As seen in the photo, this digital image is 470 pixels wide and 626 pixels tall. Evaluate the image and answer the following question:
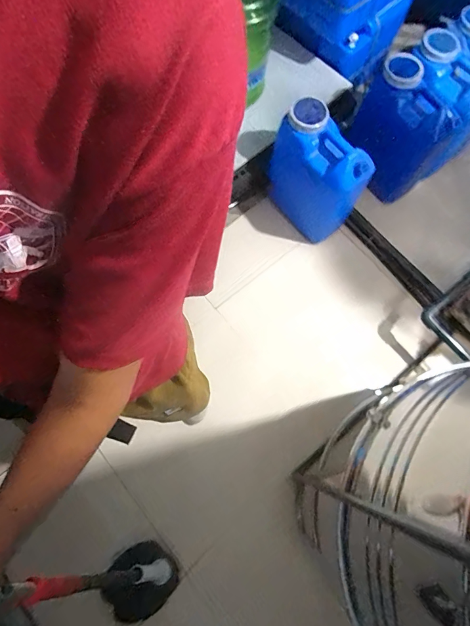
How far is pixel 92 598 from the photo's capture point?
4.367ft

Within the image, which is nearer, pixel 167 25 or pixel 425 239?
pixel 167 25

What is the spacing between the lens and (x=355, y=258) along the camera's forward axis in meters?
1.543

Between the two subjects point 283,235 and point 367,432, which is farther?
point 283,235

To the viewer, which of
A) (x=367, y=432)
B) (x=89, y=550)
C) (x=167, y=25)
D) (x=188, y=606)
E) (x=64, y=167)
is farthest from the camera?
(x=188, y=606)

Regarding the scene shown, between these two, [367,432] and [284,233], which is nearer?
[367,432]

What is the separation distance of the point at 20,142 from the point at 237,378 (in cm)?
154.4

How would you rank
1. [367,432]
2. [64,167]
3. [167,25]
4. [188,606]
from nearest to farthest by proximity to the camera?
[167,25] → [64,167] → [367,432] → [188,606]

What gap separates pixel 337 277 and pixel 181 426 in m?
0.897

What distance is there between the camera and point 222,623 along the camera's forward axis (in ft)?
4.331

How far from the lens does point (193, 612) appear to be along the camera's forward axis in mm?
1338

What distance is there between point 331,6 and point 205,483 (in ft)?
5.885

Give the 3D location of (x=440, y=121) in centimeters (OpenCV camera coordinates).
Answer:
(67.3, -63.0, 126.1)

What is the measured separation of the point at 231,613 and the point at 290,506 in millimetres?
410

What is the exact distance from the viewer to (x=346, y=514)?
2.592 ft

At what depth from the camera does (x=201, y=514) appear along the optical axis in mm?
1463

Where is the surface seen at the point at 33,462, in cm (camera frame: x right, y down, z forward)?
(-18.3, 13.6, 34.9)

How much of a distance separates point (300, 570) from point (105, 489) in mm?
721

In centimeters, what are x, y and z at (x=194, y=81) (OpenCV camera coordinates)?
(-1.8, -10.3, 17.2)

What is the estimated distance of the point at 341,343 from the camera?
153.1cm

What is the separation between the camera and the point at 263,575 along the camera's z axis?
1350 millimetres

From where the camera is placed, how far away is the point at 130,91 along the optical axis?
0.163 meters

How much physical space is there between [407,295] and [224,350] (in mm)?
775
